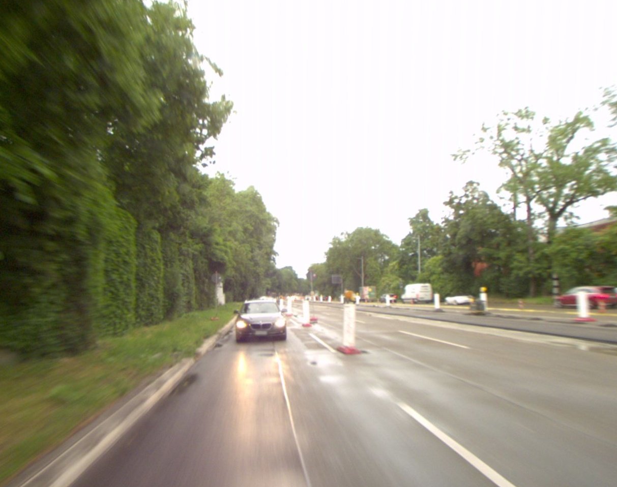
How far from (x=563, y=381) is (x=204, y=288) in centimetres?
3244

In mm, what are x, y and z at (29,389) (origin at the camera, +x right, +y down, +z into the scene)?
(-4650, 2401, 6992)

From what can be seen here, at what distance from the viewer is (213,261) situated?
4159cm

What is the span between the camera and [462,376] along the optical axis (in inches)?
359

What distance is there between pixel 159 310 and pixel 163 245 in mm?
4803

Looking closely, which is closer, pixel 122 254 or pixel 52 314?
pixel 52 314

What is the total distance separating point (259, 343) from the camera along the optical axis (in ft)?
50.9

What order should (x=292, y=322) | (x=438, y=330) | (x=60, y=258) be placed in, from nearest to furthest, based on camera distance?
(x=60, y=258)
(x=438, y=330)
(x=292, y=322)

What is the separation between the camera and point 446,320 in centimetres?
2555

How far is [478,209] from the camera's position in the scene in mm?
46968

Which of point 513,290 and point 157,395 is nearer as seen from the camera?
point 157,395

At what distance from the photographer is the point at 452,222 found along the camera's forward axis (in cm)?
5249

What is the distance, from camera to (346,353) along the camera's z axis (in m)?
12.3

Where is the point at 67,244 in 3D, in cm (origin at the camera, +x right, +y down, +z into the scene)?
(-523, 2, 955)

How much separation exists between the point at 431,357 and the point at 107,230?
8676 mm

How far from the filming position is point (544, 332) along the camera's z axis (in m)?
17.3

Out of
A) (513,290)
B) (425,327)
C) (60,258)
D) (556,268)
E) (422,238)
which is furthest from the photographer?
(422,238)

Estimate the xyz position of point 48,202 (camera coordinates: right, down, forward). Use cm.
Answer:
(-536, -82, 910)

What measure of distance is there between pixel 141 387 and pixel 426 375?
18.3 feet

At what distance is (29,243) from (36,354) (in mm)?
2317

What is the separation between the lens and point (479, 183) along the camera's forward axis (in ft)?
171

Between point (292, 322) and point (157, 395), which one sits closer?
point (157, 395)

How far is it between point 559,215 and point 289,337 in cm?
3485
